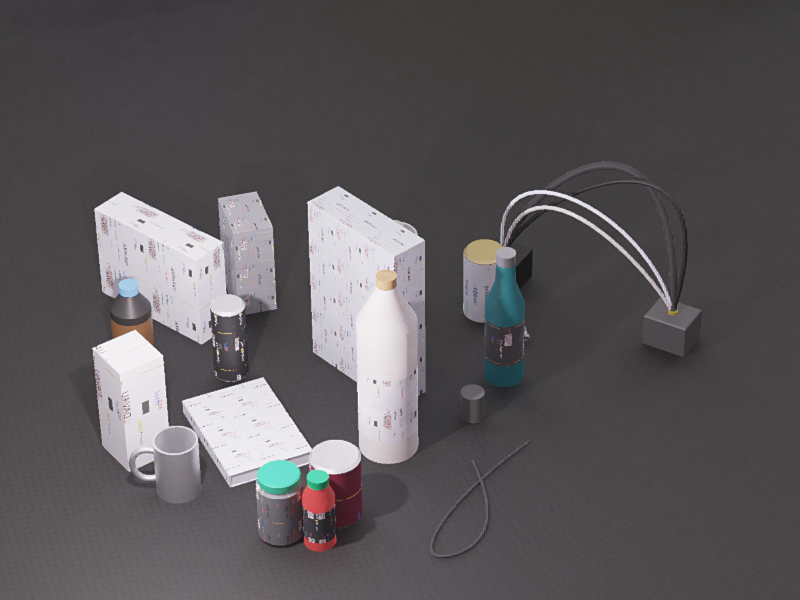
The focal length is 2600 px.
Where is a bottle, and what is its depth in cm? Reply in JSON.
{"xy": [504, 324], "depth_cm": 390.6}
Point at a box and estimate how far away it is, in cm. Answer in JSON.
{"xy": [161, 263], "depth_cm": 403.7}
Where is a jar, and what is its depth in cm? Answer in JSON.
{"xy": [279, 503], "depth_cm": 363.8}
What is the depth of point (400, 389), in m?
3.76
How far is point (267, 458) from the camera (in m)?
3.81
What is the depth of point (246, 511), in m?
3.75
